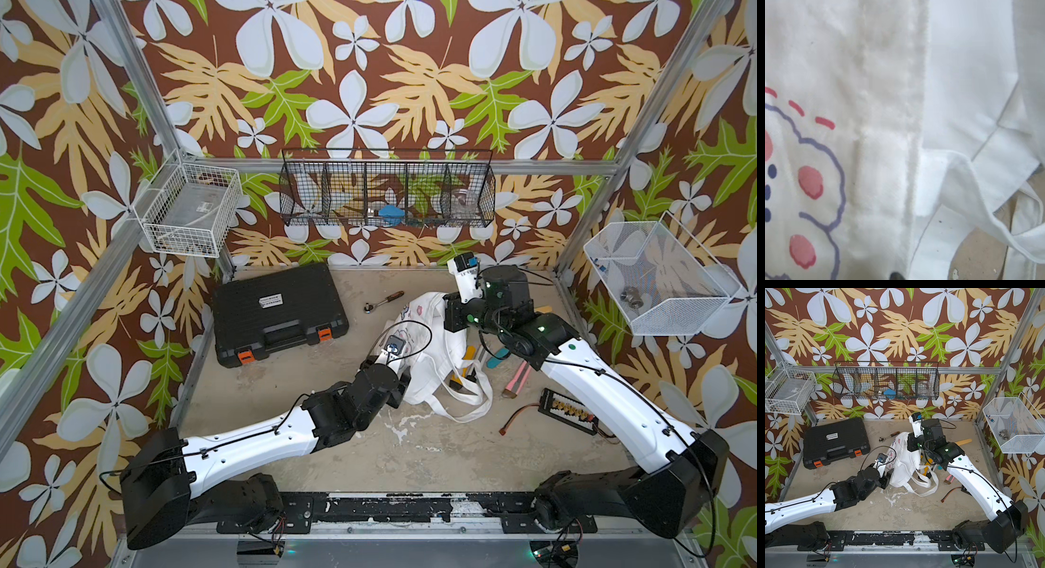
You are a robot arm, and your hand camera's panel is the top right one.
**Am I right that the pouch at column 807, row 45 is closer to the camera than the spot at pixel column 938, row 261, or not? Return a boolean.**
True

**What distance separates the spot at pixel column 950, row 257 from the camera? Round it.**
30 cm

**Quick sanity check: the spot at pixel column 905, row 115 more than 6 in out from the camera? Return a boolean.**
False

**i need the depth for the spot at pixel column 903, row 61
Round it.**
9 cm

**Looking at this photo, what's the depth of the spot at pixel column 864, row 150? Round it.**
10 cm

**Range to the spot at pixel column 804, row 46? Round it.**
10 cm

